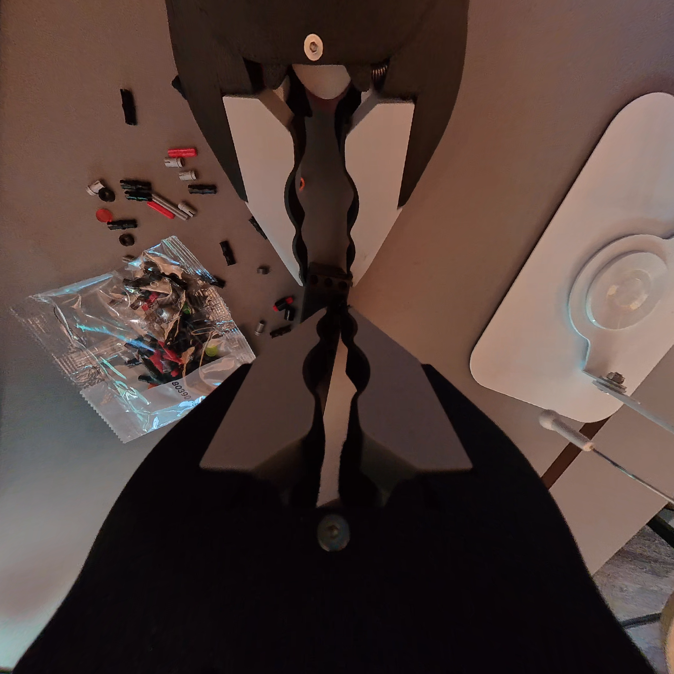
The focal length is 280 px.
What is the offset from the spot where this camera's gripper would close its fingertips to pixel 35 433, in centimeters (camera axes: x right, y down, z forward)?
(-24.8, 9.4, 8.0)

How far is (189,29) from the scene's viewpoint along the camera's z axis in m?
0.088

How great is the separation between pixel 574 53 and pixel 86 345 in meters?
0.370

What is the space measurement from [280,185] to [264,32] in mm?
48

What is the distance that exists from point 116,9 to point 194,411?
0.727 feet

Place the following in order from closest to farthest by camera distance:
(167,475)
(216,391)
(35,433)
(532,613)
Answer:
(532,613) < (167,475) < (216,391) < (35,433)

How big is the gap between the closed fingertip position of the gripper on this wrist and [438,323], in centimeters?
11.2

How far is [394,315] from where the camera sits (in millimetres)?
223

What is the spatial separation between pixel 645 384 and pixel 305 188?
1.152 ft

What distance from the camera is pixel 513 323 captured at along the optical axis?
9.06 inches

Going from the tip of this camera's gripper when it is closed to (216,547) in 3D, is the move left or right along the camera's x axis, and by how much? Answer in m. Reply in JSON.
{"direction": "left", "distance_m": 0.021}

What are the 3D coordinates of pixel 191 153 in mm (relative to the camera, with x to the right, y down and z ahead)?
(-89, -111, 172)

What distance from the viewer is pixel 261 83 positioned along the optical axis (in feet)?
0.346

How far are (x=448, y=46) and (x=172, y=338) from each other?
20.9cm

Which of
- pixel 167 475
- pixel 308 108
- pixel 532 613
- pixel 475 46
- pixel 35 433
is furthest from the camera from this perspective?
pixel 35 433

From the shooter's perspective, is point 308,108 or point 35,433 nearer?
point 308,108

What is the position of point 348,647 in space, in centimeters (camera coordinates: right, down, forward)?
(0.1, 4.2, 3.8)

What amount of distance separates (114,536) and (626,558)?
2585 millimetres

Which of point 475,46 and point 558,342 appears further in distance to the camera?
point 558,342

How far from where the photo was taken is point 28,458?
9.45 inches

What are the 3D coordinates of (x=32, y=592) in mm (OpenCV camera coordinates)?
(-317, 266, 295)

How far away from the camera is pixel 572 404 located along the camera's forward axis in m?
0.263

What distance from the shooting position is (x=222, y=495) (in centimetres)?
5.8

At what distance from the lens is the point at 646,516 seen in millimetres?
335

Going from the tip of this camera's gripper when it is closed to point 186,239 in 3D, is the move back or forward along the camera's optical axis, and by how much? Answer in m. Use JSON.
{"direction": "forward", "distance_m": 0.040}

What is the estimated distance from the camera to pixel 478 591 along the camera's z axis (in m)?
0.043

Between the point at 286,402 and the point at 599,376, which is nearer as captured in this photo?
the point at 286,402
